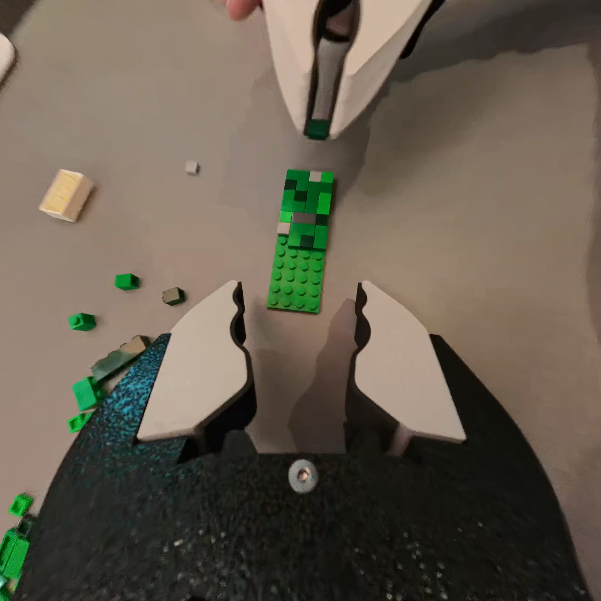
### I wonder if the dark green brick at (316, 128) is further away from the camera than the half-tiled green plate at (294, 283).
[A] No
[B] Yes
A

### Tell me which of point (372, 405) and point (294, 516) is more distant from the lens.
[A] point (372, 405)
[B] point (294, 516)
A

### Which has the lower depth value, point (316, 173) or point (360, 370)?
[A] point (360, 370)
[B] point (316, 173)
A

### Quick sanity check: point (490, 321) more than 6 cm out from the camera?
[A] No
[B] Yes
B

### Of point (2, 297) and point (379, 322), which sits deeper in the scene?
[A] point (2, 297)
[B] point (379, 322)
A

